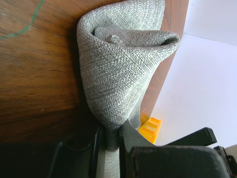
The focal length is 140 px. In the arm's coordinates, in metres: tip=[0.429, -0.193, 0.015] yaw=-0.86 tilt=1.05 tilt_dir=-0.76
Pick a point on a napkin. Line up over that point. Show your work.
Napkin: at (118, 66)
Going straight down, the gripper lands at: (101, 108)
Offset right in the picture: about -0.018 m (measured in the arm's xy plane; from this camera angle, the point appears right of the landing spot)
Offset up in the picture: about 0.075 m
Picture right, in the arm's axes = (cos(yaw), sin(yaw)) = (cos(-0.86), sin(-0.86)) = (0.652, -0.758)
Picture up, in the arm's axes = (-sin(yaw), cos(yaw)) = (0.758, 0.652)
Move = offset right * picture right + offset up * picture up = -0.018 * (0.652, -0.758) + 0.075 * (0.758, 0.652) = (0.045, 0.063) m
Target = tip + move = (0.429, -0.193) + (0.045, 0.063) = (0.474, -0.130) m
Distance to move = sqrt(0.045^2 + 0.063^2) = 0.077 m
Already lined up (within 0.02 m)? 0.077 >= 0.02, so no
